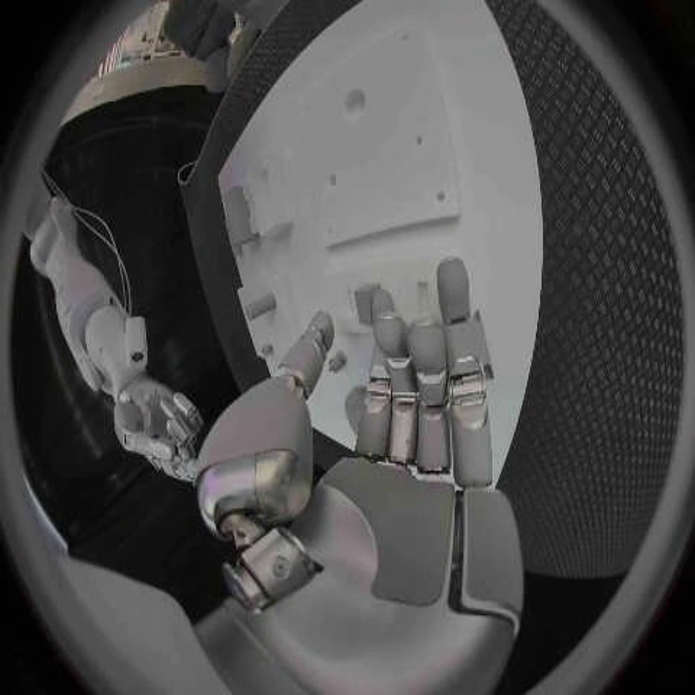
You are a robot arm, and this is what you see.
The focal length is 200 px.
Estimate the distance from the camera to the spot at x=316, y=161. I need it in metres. about 0.135 m
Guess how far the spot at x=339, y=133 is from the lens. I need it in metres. about 0.114 m
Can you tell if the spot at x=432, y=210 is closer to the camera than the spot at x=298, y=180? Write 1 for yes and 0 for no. 1
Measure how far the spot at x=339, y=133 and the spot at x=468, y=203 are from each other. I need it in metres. about 0.099 m
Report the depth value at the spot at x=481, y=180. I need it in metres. about 0.083 m
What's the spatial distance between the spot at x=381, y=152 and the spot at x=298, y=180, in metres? about 0.084 m
